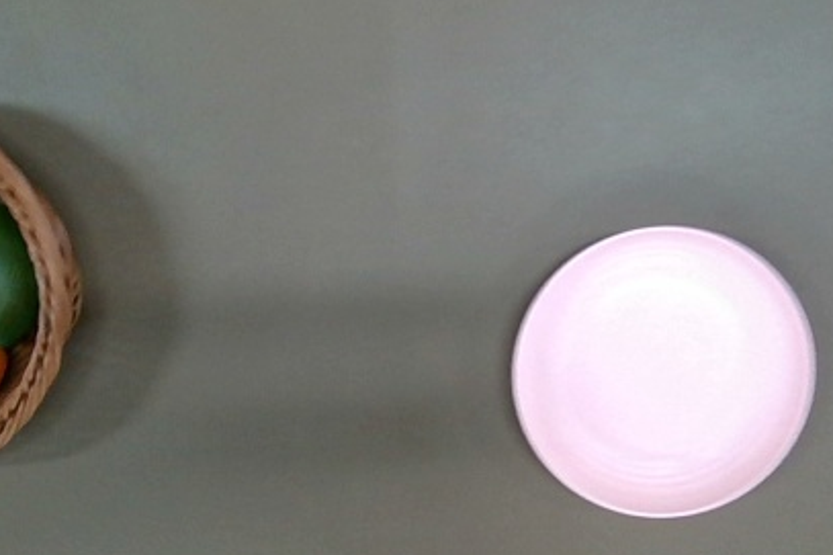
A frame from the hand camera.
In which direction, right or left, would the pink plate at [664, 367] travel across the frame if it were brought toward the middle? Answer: Left.
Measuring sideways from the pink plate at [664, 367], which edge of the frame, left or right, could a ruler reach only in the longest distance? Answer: Left.
